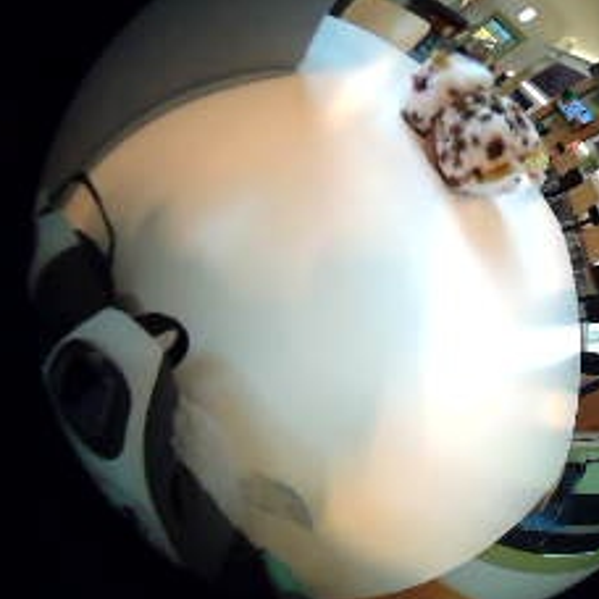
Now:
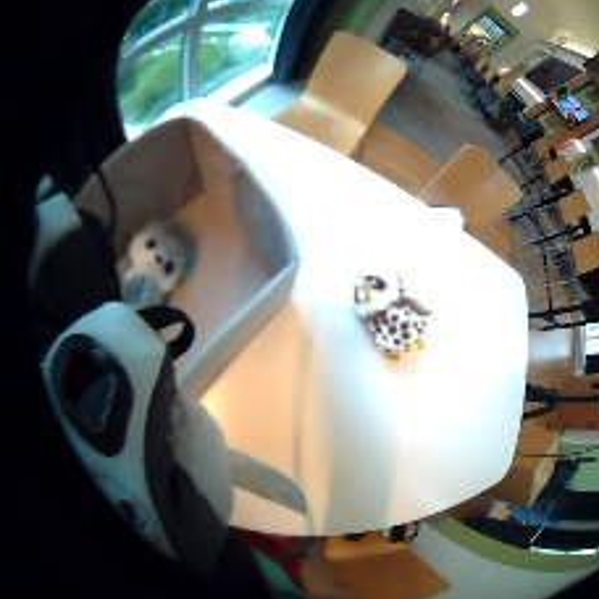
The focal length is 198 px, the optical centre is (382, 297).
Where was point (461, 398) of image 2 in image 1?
[548, 334]
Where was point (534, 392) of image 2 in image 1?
[588, 359]
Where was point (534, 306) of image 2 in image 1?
hidden
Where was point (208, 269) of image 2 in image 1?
out of view
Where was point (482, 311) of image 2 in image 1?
[543, 231]
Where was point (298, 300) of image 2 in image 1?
[314, 80]
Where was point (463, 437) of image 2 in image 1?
[550, 403]
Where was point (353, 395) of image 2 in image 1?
[409, 251]
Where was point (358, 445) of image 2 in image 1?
[419, 409]
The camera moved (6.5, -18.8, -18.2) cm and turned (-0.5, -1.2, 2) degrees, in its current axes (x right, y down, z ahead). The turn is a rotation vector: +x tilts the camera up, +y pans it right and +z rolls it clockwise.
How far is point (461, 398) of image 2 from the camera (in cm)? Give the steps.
In image 1: (548, 334)
Lens distortion: too large to triangulate
Estimated depth ≈ 40.7 cm
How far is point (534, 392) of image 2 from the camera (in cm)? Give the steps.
In image 1: (588, 359)
Lens distortion: too large to triangulate
Estimated depth ≈ 55.6 cm
